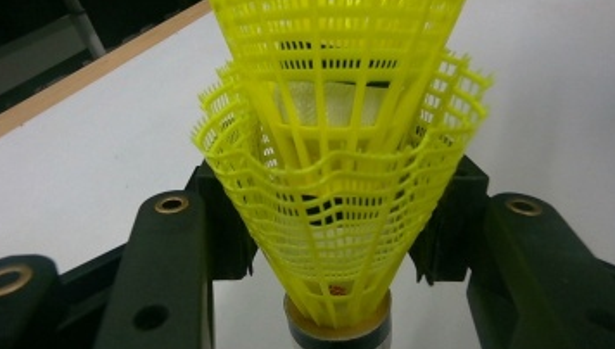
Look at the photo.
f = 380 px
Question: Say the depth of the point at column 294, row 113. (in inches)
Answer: Approximately 2.6 in

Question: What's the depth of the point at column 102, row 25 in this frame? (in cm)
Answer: Approximately 166.6 cm

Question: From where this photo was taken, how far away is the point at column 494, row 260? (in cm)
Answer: Approximately 7.8 cm

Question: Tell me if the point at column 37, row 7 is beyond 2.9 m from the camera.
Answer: No

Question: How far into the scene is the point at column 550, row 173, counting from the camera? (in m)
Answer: Approximately 0.210 m

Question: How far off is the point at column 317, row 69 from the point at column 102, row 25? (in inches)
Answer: Approximately 77.9 in

